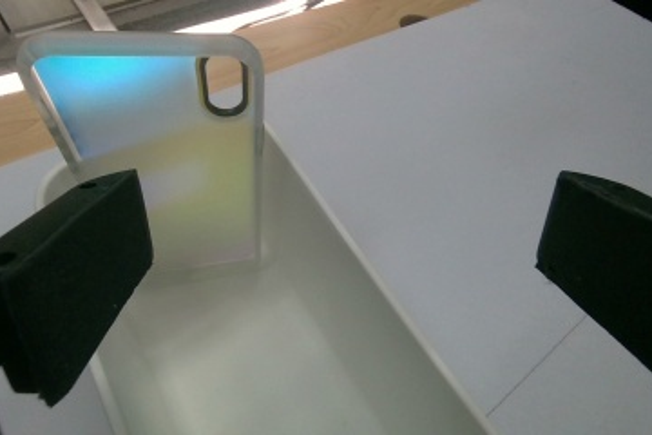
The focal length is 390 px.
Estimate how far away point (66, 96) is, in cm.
12.8
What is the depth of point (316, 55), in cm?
40.2
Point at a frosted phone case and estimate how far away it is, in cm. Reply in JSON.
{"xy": [115, 84], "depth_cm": 12.9}
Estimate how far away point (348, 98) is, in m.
0.340
